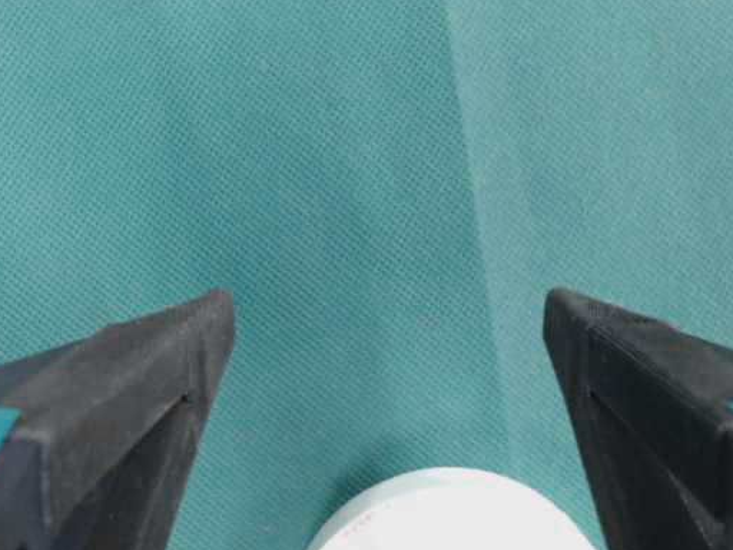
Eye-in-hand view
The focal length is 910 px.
The camera is separated from the white tape at (450, 526) by 19 cm.
The straight-line distance between the white tape at (450, 526) and pixel (133, 394) is 10 cm.
The additional distance from the camera to pixel (2, 35), beyond pixel (613, 463), is 7 cm.
Between pixel (133, 394) and pixel (589, 118), the one more in the foreground is pixel (133, 394).
Of pixel (226, 0) and pixel (118, 523), the shallower in depth is pixel (118, 523).
The depth of pixel (563, 262) is 21 cm.
